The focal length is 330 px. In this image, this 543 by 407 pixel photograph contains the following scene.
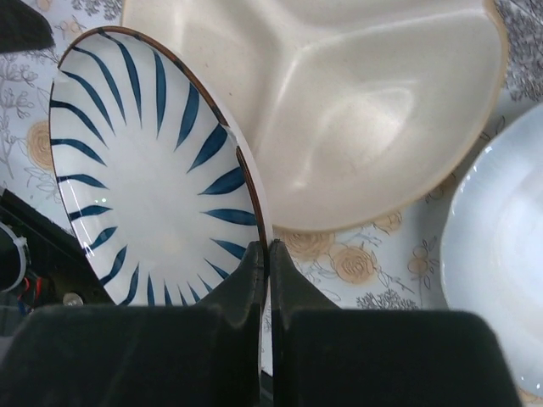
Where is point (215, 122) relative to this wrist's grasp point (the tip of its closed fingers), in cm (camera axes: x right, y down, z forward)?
(-2.4, -5.7, 0.1)

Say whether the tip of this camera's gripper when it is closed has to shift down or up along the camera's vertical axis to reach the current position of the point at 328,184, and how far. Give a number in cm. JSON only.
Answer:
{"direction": "up", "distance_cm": 3.3}

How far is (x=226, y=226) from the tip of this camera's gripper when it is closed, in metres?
0.027

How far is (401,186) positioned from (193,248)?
0.122 metres

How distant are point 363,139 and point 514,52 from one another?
9.8 cm

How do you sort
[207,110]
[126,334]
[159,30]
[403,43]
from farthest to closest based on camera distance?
[159,30] > [403,43] > [207,110] > [126,334]

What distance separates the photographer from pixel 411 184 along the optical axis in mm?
186

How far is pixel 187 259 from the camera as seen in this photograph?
0.621 feet

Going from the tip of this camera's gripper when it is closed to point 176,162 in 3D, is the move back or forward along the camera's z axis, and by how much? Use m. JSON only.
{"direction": "forward", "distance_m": 0.024}

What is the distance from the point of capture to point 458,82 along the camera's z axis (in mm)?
171

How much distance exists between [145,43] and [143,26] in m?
0.062

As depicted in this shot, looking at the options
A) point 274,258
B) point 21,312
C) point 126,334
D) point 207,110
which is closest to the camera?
point 126,334

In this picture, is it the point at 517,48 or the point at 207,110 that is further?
the point at 517,48

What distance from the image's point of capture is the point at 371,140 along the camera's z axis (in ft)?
0.674

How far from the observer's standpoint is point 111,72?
0.565 feet

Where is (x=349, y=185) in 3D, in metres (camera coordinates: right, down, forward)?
(0.048, -0.014, 0.205)

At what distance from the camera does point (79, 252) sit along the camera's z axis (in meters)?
0.276

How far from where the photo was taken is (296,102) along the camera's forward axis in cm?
19.3

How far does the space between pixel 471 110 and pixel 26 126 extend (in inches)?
12.36

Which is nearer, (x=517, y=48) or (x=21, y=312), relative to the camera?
(x=517, y=48)

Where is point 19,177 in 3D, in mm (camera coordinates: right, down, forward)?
(-211, -25, 275)

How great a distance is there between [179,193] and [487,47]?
0.172 metres

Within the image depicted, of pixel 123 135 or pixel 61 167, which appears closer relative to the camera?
pixel 123 135

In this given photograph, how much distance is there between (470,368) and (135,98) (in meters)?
0.183

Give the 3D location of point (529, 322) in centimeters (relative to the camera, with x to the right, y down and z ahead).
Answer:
(15.3, 6.9, 19.7)

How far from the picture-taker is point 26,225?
0.919 ft

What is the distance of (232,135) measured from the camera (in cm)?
13.7
